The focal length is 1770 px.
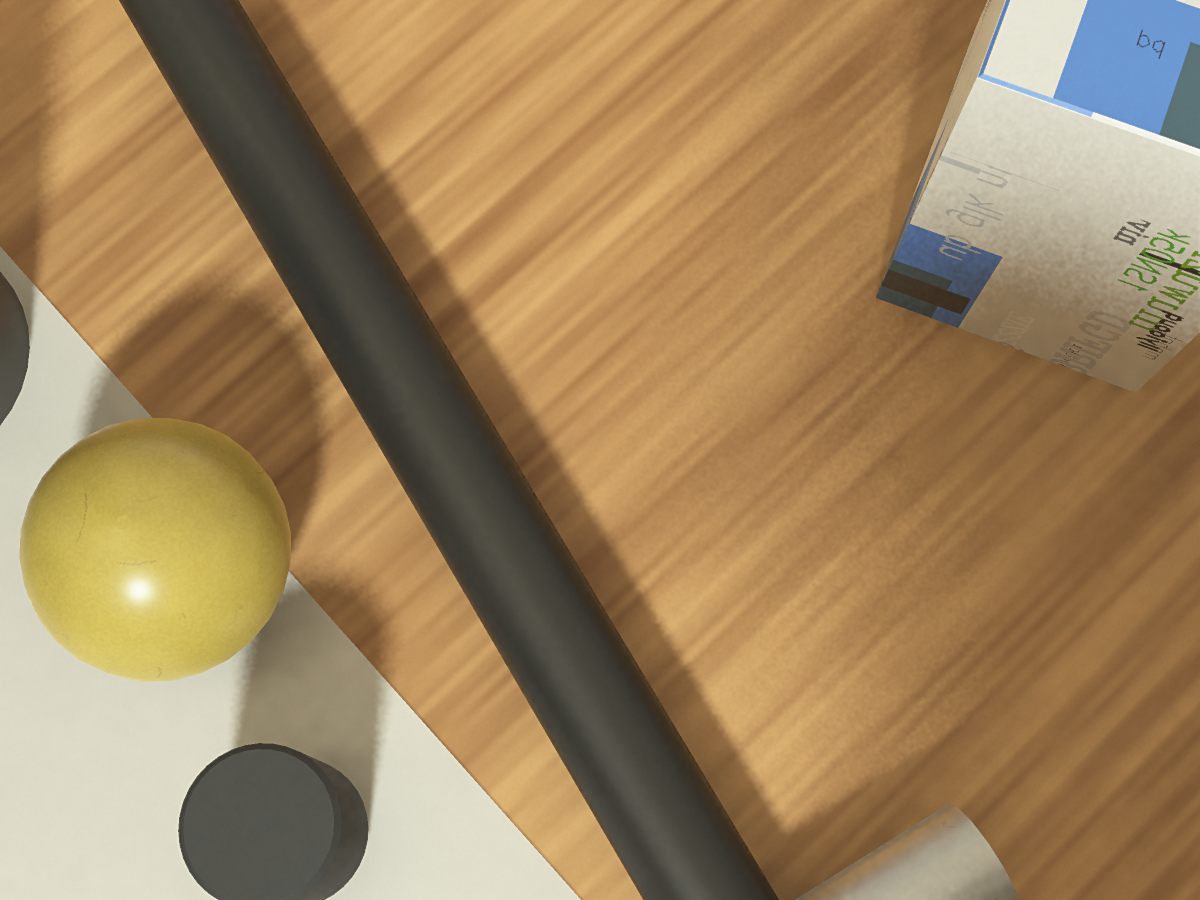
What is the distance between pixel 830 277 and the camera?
1.402ft

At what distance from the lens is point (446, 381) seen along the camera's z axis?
39.7 cm

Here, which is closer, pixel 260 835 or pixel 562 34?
pixel 260 835

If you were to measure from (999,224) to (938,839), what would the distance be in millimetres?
129

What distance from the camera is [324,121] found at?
437 mm

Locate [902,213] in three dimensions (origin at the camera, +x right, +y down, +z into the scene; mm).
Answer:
(74, -58, 431)

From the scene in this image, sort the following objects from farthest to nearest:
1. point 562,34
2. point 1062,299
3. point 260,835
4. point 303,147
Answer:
point 562,34, point 303,147, point 1062,299, point 260,835

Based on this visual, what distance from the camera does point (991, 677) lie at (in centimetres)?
40.4

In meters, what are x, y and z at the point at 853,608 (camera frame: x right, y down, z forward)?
(0.058, 0.036, 0.408)

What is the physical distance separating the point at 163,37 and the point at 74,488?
120 millimetres

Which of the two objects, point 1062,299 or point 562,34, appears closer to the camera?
point 1062,299

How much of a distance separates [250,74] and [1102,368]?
210 millimetres

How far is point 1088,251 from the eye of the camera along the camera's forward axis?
1.174 feet

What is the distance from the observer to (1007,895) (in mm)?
369

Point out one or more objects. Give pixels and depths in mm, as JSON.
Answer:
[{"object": "ball", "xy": [155, 549], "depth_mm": 355}]

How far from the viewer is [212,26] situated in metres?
0.416

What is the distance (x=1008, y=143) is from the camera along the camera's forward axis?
32.8cm

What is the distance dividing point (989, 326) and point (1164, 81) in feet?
0.368
